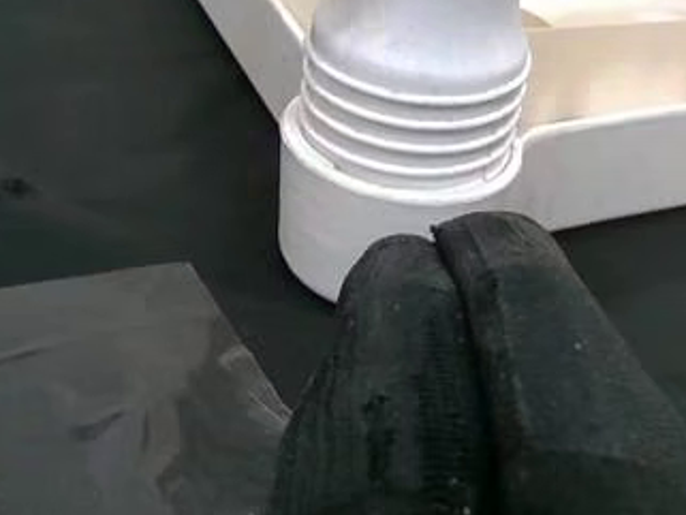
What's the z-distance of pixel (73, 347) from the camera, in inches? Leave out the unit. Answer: 7.8
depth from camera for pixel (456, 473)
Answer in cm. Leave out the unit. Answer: 6.3
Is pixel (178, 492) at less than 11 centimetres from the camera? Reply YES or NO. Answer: NO
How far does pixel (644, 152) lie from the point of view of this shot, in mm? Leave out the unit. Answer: 244
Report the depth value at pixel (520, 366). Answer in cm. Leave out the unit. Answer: 6.7
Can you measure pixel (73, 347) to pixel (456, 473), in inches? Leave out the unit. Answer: 6.0
